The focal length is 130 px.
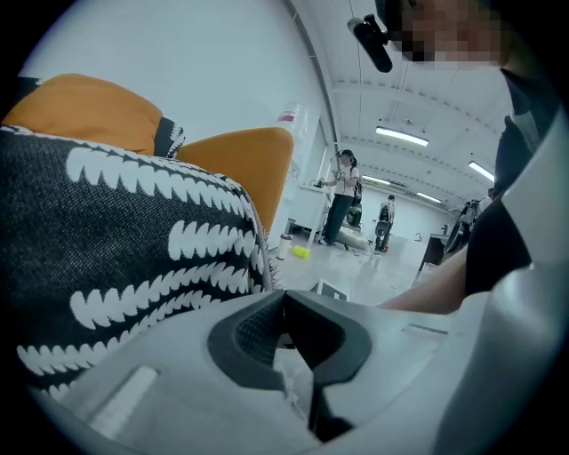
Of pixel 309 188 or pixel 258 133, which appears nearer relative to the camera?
pixel 258 133

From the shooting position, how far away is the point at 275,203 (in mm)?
326

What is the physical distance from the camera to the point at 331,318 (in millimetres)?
61

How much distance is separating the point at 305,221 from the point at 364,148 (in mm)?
3176

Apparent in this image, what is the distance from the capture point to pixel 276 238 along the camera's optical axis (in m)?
1.148

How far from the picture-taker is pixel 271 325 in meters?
0.083

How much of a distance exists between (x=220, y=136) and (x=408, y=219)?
5.346m

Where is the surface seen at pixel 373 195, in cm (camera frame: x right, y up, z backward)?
(302.7, 99.9, -399.9)

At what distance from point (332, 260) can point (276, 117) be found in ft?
4.820

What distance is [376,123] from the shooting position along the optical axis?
2.200 meters

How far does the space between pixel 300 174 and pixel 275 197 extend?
34.01 inches

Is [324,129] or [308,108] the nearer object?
[308,108]

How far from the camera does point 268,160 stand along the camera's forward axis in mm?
294

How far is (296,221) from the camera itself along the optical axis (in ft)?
6.998

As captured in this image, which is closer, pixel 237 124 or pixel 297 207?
pixel 237 124

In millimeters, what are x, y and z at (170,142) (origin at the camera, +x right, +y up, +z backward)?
(-515, 375, -438)

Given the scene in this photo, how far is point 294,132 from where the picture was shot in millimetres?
1035

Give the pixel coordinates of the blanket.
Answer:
[116, 239]
